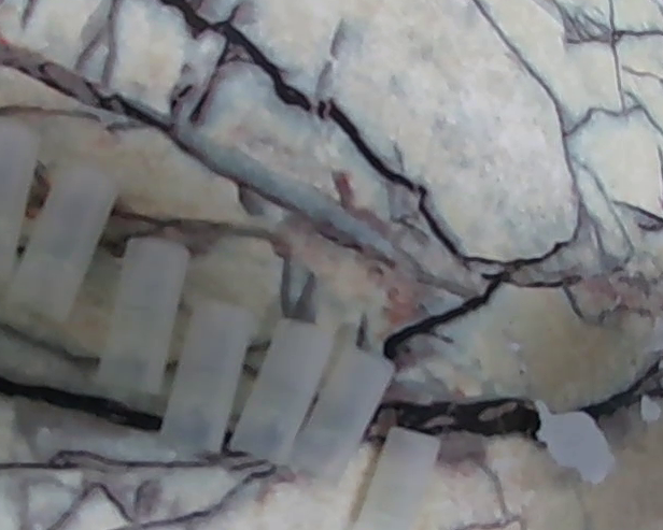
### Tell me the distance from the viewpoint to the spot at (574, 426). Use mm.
approximately 238mm

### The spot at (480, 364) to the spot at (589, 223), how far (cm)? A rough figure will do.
approximately 7cm

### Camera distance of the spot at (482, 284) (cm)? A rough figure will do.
approximately 22cm

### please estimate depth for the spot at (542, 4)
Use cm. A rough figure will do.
approximately 26cm

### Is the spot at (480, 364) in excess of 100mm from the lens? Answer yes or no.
yes

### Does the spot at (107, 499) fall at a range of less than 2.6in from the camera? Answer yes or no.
no

